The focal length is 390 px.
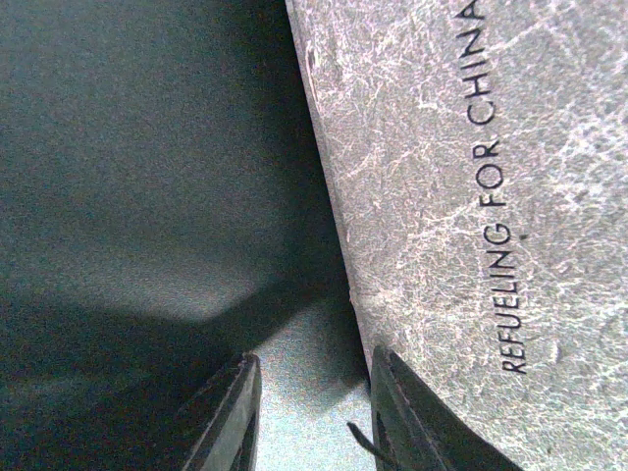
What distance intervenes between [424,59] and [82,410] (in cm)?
9.2

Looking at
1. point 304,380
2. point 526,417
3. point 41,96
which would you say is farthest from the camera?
point 304,380

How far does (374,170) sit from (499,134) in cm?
2.7

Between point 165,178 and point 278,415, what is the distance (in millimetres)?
68

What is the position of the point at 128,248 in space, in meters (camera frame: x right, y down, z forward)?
(-0.037, 0.002, 0.075)

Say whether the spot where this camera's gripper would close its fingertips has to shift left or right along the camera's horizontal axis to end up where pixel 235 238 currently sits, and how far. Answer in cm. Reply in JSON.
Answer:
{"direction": "left", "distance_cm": 1.9}

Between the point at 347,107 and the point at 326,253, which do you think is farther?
the point at 326,253

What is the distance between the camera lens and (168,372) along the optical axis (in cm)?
8.2

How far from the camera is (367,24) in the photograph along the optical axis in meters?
0.077

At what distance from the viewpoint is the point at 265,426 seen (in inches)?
3.97

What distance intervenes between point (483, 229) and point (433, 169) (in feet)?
0.050

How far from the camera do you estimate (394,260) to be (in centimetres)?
9.1

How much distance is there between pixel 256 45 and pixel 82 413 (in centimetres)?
8.7

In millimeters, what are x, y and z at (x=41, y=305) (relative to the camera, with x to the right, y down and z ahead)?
(-47, 12, 66)

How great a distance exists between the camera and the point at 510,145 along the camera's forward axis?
6.7cm

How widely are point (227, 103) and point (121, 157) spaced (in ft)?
0.088

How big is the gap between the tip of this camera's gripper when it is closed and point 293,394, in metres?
0.017

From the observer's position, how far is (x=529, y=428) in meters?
0.085

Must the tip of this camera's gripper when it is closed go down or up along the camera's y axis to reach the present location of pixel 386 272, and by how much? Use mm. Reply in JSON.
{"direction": "up", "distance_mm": 25}

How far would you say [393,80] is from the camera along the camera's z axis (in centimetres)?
7.7

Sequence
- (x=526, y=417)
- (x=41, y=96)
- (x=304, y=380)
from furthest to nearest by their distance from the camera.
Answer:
(x=304, y=380) > (x=526, y=417) > (x=41, y=96)

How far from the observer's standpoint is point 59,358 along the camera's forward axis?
0.224 ft

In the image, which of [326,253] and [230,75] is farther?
[326,253]

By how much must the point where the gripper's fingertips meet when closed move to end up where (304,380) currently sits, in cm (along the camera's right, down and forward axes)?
(-0.4, 0.7, 1.4)

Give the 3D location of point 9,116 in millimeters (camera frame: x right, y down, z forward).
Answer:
(-49, -20, 61)

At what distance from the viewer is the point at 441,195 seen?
7.8 cm
